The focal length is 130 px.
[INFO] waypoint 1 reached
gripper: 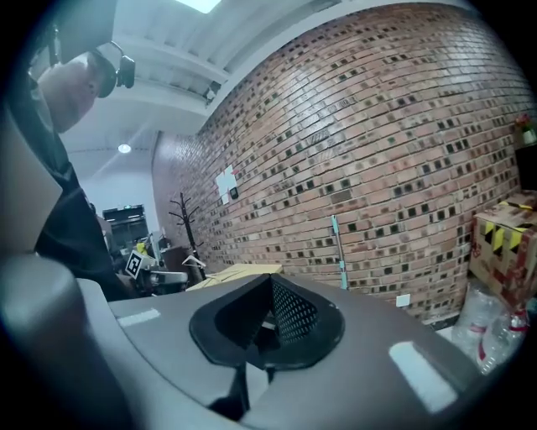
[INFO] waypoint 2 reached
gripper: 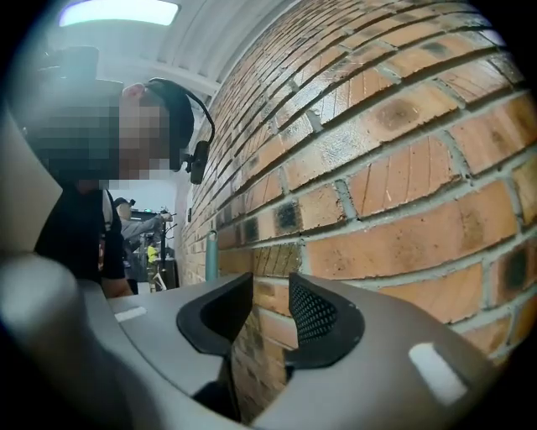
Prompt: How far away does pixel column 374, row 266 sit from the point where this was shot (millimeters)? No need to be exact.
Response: roughly 94 millimetres

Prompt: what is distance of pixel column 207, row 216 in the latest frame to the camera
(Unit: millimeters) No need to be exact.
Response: roughly 487 millimetres

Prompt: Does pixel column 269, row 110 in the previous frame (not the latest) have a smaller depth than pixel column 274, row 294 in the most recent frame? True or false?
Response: false

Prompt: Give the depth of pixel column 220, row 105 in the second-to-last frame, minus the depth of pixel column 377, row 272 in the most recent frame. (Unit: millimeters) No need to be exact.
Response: 1001 millimetres

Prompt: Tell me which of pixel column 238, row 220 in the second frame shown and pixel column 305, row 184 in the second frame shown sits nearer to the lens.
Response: pixel column 305, row 184 in the second frame shown

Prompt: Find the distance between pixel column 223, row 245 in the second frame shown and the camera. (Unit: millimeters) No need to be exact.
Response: roughly 341 millimetres

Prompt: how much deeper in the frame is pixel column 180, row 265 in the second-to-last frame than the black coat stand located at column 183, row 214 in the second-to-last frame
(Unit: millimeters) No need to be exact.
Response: roughly 865 millimetres

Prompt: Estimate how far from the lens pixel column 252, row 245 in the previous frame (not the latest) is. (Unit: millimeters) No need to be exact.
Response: roughly 1102 millimetres

